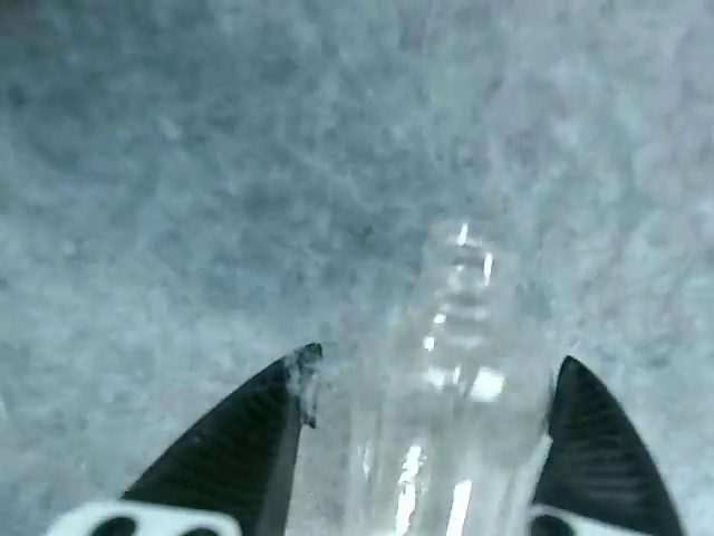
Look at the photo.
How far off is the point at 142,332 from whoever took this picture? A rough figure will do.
13 centimeters

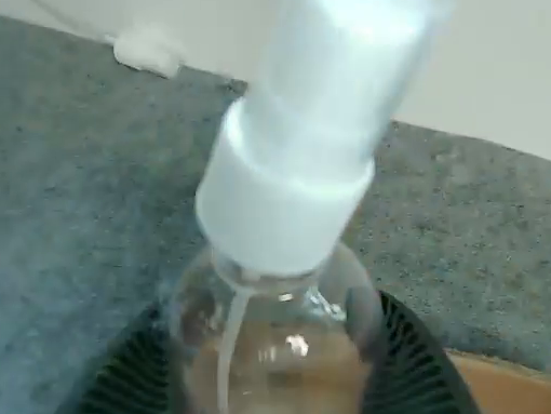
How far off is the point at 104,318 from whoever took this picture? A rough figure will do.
22 centimeters

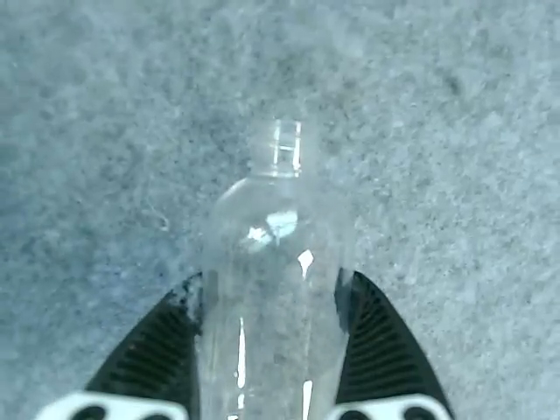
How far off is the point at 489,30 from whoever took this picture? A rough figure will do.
16 centimeters

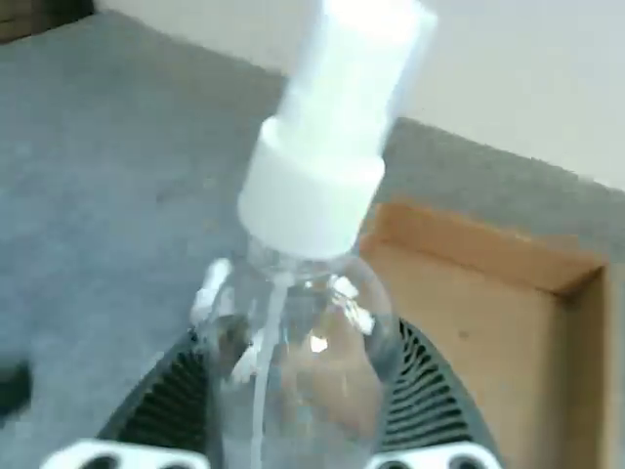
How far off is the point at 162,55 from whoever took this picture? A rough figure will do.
54 centimeters

